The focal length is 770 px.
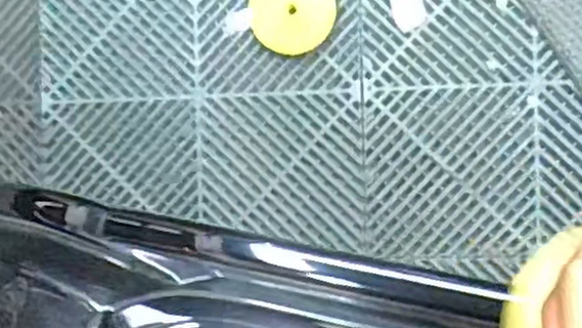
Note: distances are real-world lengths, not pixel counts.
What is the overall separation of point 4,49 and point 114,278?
0.577 m

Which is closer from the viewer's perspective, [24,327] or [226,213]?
[24,327]

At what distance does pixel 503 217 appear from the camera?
0.881 m

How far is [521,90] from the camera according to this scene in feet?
2.898

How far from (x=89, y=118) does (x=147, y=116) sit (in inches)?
2.85

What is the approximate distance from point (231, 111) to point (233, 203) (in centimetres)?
11.1

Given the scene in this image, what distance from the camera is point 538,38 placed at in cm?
87.9

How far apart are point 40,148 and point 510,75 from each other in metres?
0.569

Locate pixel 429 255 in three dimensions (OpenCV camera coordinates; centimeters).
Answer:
(16.0, 10.6, 89.3)

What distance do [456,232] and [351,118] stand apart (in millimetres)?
180

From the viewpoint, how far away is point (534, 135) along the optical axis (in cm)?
88.0

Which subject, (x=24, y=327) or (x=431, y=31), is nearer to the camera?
(x=24, y=327)

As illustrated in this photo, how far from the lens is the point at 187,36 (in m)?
0.943

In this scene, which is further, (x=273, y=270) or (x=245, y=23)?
(x=245, y=23)

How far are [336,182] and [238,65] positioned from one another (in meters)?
0.183

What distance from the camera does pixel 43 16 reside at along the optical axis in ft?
3.143

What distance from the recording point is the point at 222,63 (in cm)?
93.6

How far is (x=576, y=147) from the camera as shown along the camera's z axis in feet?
2.856

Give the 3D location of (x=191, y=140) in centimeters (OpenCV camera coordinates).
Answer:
(-12.0, -2.8, 93.9)

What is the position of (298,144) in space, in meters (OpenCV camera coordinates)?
(0.009, -0.024, 0.925)

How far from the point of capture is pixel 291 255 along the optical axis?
47.7 centimetres
